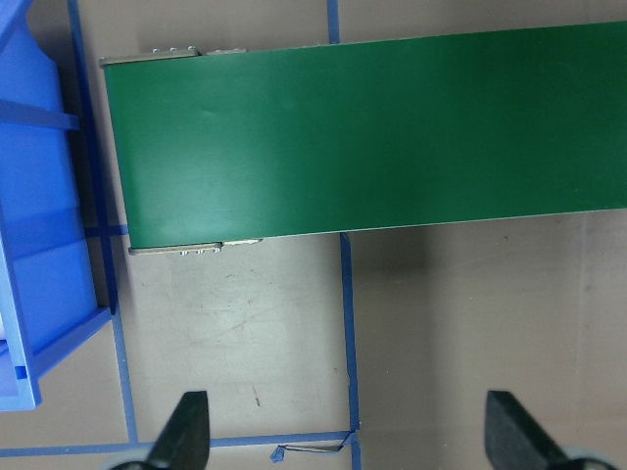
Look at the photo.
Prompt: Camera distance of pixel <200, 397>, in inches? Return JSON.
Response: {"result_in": 5.5}

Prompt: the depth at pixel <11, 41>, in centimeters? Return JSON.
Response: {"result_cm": 35.4}

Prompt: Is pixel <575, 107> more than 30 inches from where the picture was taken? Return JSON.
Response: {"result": false}

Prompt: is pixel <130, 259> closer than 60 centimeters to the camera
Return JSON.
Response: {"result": true}

